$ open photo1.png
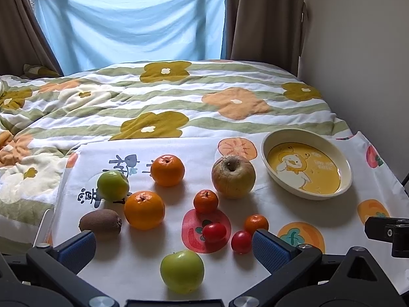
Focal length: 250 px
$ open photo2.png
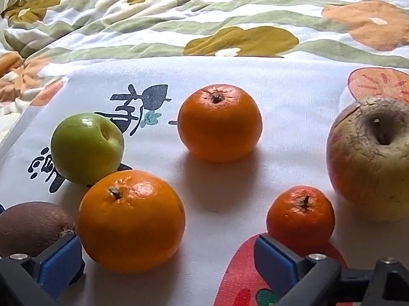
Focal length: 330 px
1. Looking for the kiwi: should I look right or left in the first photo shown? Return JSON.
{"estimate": "left"}
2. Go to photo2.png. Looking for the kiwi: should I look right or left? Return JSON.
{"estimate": "left"}
